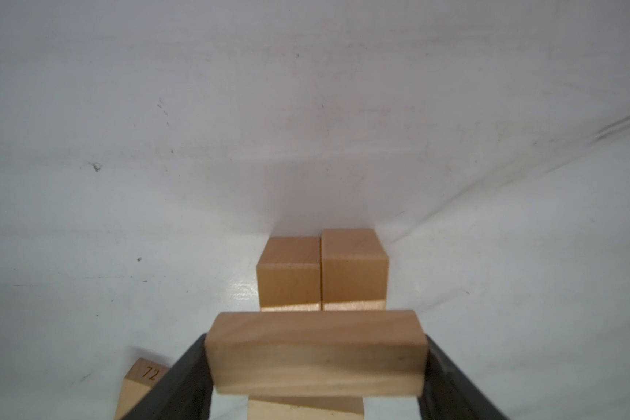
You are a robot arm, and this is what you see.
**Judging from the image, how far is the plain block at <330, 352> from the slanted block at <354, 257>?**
approx 1.5 inches

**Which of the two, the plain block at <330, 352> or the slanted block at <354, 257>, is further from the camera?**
The slanted block sits farther back.

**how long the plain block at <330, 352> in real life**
Somewhere around 2.9 inches.

